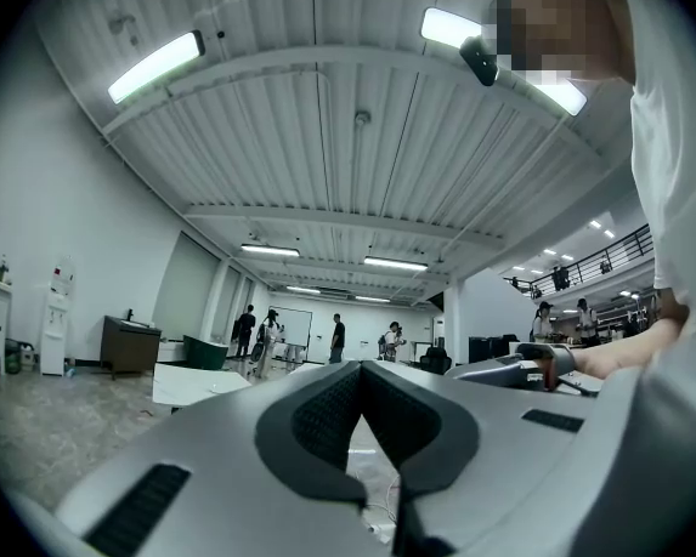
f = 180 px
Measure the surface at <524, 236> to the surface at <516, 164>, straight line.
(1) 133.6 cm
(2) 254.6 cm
(1)
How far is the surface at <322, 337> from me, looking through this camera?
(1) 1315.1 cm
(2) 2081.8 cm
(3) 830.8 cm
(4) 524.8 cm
(4)
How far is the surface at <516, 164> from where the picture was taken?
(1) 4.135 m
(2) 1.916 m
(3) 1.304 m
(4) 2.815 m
(3)
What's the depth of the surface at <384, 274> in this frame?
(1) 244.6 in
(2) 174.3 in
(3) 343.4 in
(2)
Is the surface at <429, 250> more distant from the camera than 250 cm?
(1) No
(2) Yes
(2)
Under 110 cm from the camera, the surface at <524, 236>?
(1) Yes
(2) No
(2)
